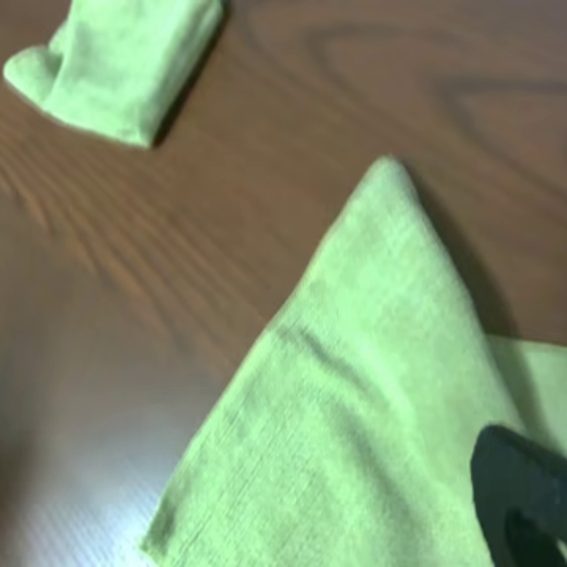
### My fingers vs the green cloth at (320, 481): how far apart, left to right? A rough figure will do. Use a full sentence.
The horizontal offset in the image from the tool tip to the green cloth at (320, 481) is 2 in to the right.

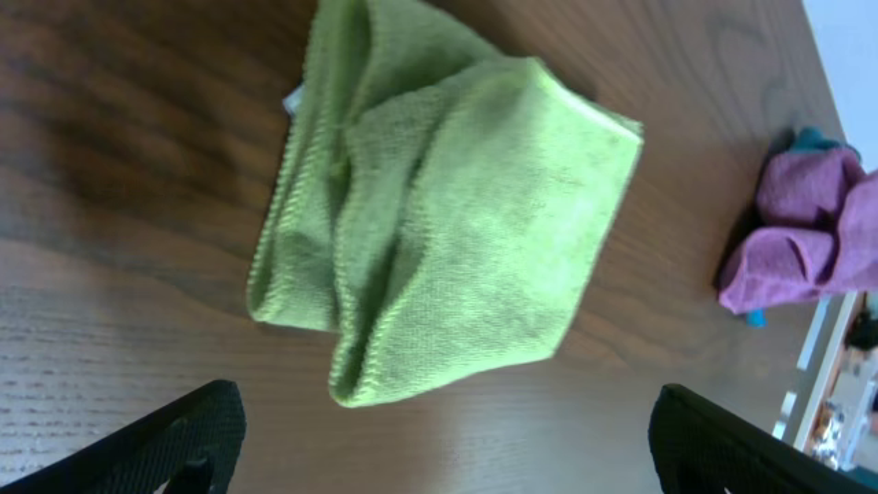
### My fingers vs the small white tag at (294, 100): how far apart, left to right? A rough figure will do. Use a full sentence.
The horizontal offset in the image from the tool tip to the small white tag at (294, 100) is 2 in to the left.

